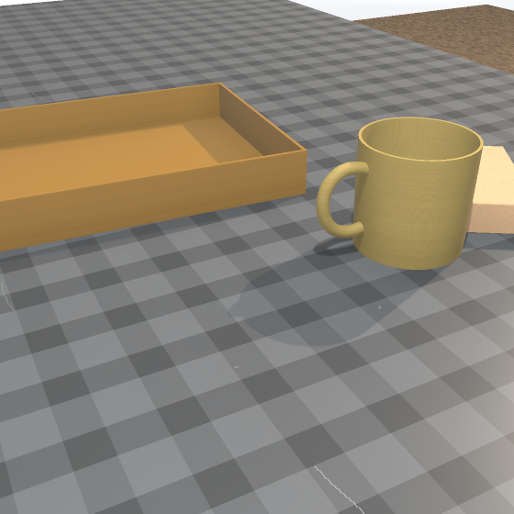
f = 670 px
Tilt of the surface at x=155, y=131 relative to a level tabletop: 0°
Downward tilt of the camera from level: 31°
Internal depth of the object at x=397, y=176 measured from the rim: 84 mm
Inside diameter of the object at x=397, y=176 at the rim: 87 mm
